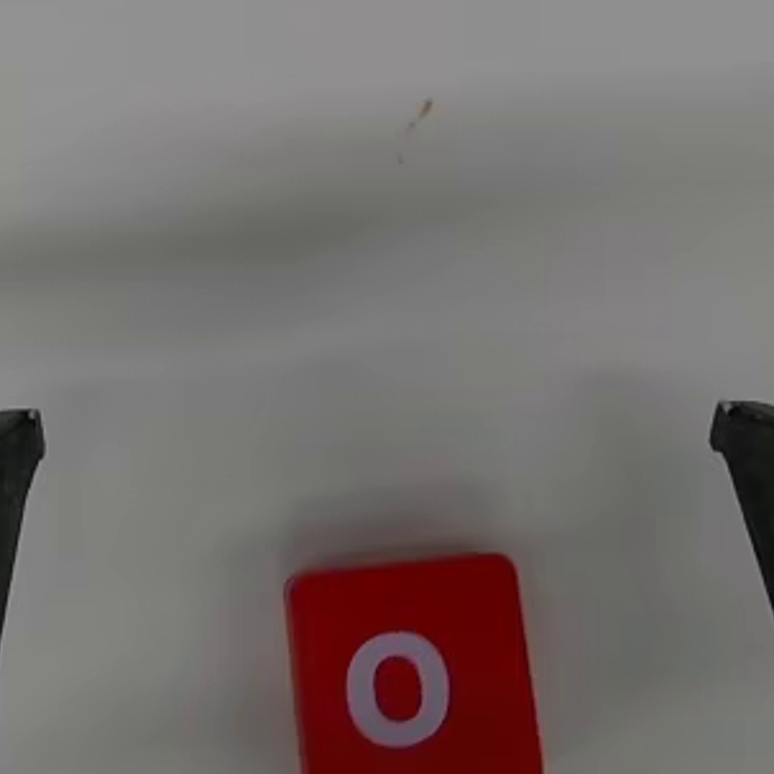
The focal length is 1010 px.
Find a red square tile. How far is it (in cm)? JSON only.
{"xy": [415, 706], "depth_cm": 12.5}
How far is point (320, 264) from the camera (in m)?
0.16
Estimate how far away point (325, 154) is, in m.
0.16
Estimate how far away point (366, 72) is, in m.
0.17
